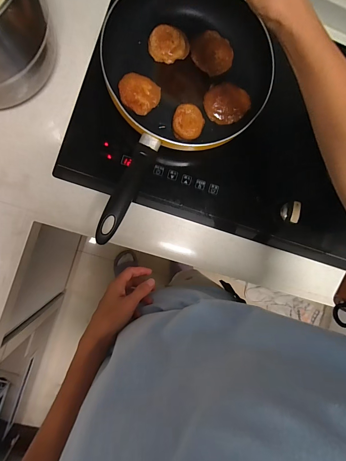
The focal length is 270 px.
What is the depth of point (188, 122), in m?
0.47
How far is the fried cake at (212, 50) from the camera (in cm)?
48.4
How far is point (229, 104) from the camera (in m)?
0.48
